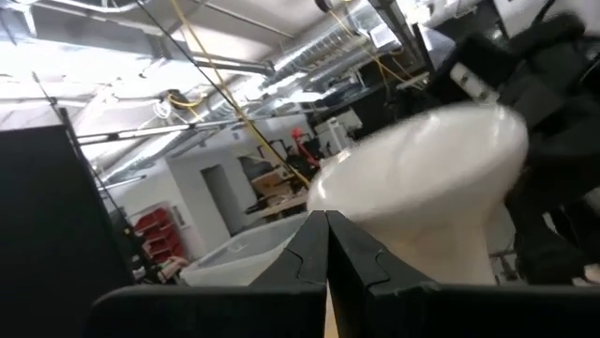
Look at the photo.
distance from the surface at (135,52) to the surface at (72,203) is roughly 2.02 m
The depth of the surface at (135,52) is 2.44 m.
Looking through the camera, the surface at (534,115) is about 0.21 m away.
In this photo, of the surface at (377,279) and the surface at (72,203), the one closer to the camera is the surface at (377,279).
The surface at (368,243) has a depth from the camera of 0.08 m.
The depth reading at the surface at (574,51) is 0.23 m.
